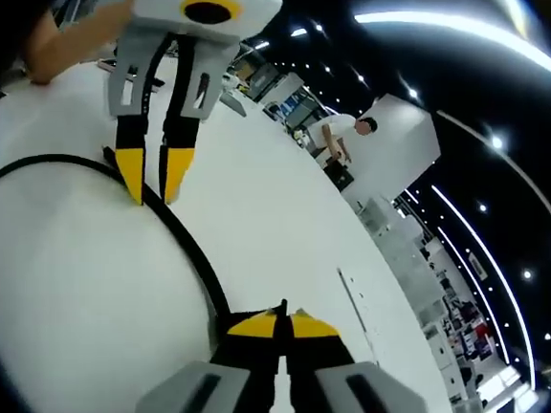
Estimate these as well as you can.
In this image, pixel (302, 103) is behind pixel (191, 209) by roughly 5480 millimetres.
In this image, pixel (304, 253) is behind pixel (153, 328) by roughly 203 millimetres.
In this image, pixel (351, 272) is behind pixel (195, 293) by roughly 242 millimetres.
